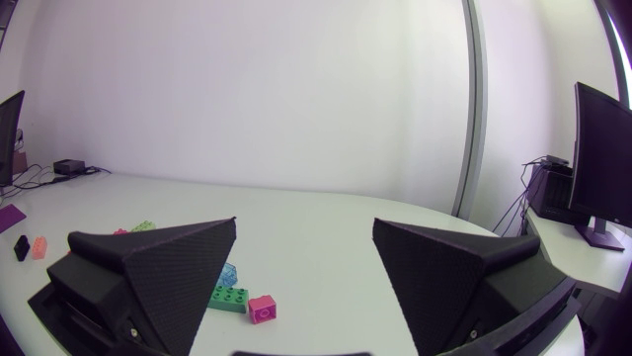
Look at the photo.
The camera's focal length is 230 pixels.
what depth is the spot at x=203, y=203 at
(in mm)
Answer:
Its depth is about 607mm.
How far away does the spot at x=418, y=246 sit from the point where this was shot in mm?
Answer:
72mm.
depth from camera for the spot at x=196, y=127
(in mm)
Answer:
Approximately 755mm.
Please report the distance between the lens and the spot at x=193, y=279. (in mm)
Answer:
I'd estimate 66mm.
How far off is the spot at x=160, y=206 from whoever took this picture in mm?
Answer:
Close to 537mm.
Say the depth of the spot at x=132, y=117. (in mm)
Answer:
Around 730mm.
